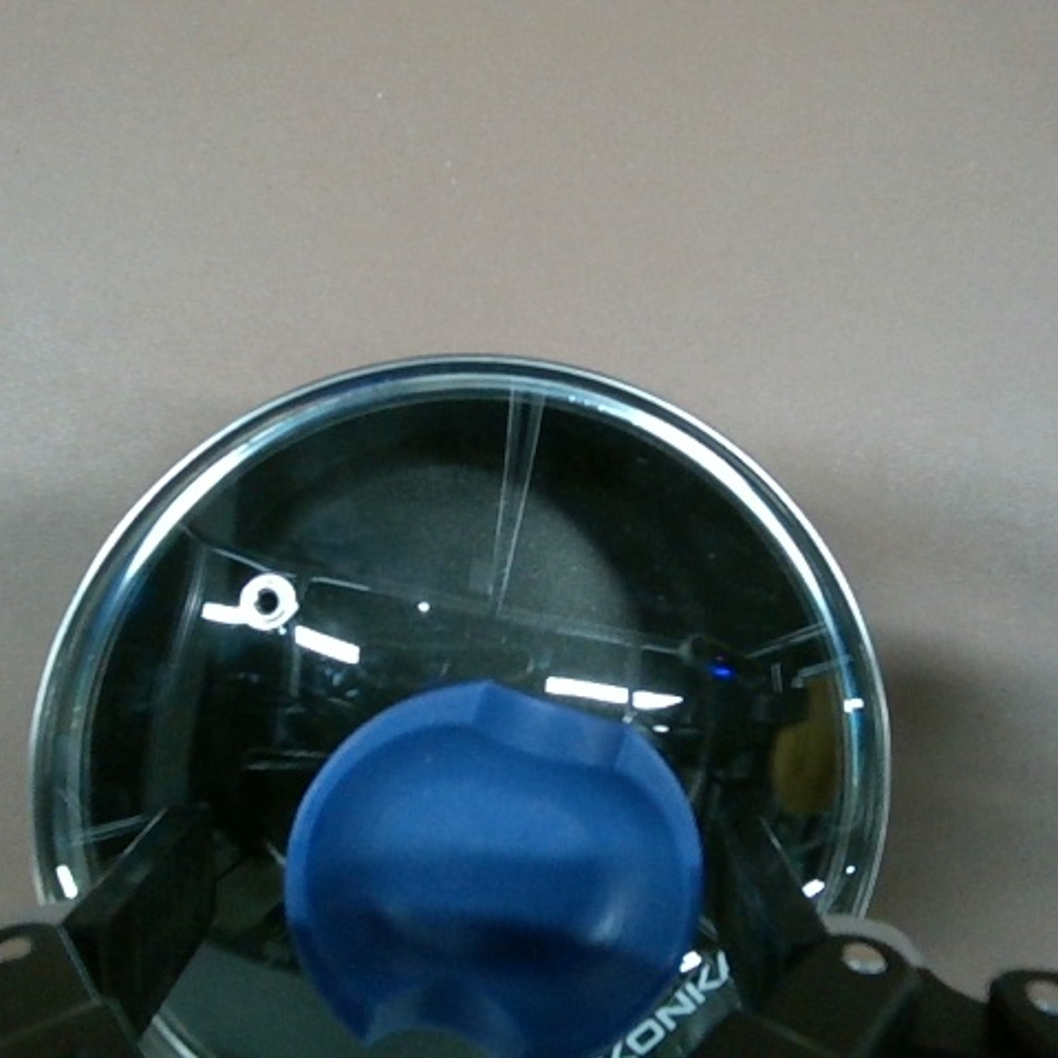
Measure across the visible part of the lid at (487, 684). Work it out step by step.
True size ≈ 16.8 cm
Opposite edges: (38, 850), (830, 559)
Apparent size = sqrt((830 - 38)^2 + (850 - 559)^2) = 844 px
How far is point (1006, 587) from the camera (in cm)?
26.9
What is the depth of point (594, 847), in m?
0.129
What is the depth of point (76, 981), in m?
0.097
